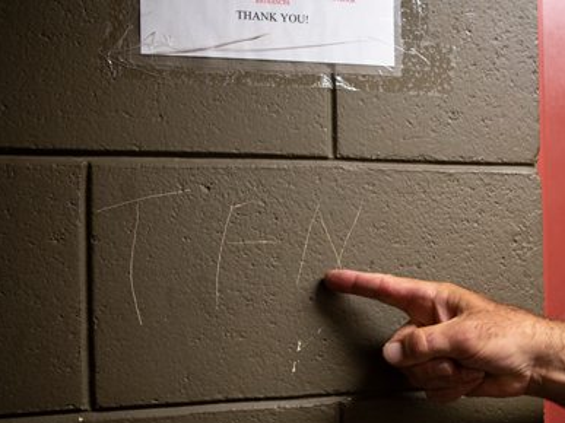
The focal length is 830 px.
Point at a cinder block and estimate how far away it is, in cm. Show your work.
Location: (267, 269)
Opposite edges: (97, 304), (539, 220)
Apparent span = √((539 - 97)² + (304 - 220)²) = 450 px
Actual span ≈ 39.0 cm
Depth = focal length × actual span / apparent span = 830 × 39.0 / 450 = 71.9 cm
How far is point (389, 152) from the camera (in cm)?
74.3
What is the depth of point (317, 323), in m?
0.725
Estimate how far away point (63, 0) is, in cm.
68.3
